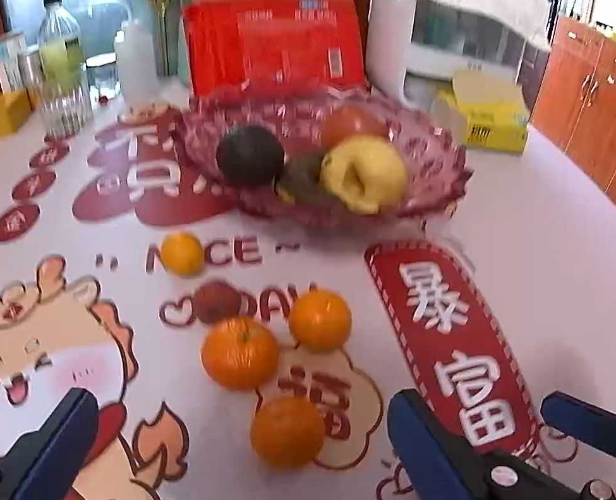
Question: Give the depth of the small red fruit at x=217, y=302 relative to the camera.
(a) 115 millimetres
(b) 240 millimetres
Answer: (b)

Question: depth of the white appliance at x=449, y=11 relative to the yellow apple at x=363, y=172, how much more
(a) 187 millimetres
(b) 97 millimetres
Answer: (a)

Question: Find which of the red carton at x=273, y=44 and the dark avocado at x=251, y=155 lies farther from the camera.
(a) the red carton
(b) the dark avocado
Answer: (a)

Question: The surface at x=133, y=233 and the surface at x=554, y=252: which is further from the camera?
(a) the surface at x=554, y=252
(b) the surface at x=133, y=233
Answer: (a)

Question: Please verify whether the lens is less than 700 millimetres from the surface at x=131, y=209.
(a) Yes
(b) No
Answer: (a)

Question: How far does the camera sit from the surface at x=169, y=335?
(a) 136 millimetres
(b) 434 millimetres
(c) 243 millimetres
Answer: (c)

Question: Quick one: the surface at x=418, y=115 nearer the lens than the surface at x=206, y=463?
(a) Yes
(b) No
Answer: (b)

